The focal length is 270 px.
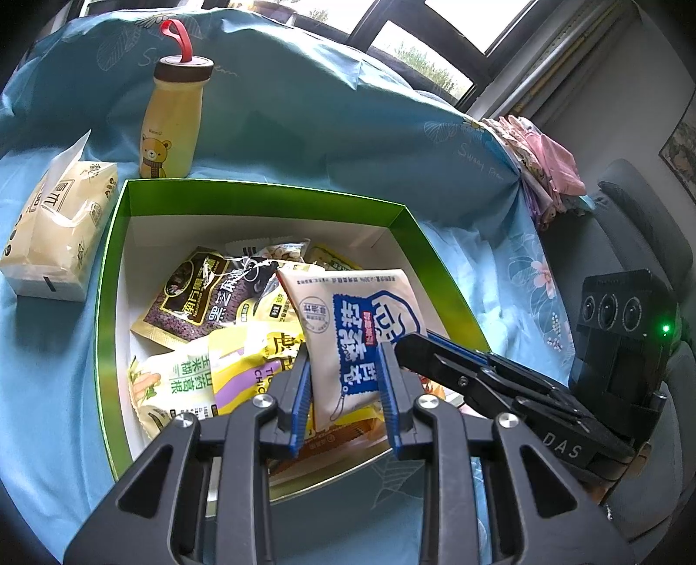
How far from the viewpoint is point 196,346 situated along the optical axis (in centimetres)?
12.1

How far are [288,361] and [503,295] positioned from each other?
1.548ft

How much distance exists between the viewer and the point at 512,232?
1.878 feet

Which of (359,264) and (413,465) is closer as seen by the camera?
(413,465)

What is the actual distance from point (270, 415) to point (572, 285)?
34.29 inches

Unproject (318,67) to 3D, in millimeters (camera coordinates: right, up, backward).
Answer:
(-45, 311, -287)

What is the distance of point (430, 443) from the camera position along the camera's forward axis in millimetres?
64

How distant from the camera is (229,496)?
4.1cm

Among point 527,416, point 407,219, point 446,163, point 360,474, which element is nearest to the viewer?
point 527,416

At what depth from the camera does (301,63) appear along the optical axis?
276mm

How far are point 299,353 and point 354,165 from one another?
347mm

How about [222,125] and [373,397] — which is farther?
[222,125]

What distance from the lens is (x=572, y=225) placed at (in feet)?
2.07

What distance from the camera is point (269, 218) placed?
21.9cm

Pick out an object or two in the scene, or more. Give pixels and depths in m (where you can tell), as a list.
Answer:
- tissue pack (56, 230)
- yellow bear bottle (172, 117): 0.175 m
- dark purple packet (191, 295): 0.161 m
- light blue sheet (38, 369)

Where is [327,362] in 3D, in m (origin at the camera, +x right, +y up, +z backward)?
(-0.009, -0.032, -0.106)

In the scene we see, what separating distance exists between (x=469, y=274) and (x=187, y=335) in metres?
0.39

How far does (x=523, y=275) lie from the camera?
1.773 ft
